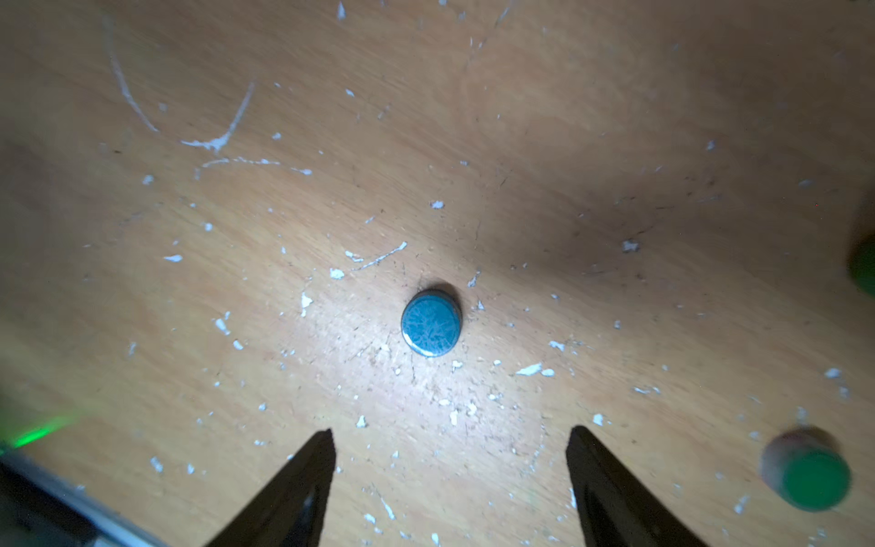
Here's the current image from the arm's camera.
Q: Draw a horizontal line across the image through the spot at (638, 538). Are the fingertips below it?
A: No.
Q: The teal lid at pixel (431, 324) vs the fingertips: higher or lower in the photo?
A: Higher.
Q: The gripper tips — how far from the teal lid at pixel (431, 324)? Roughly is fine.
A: 3 in.
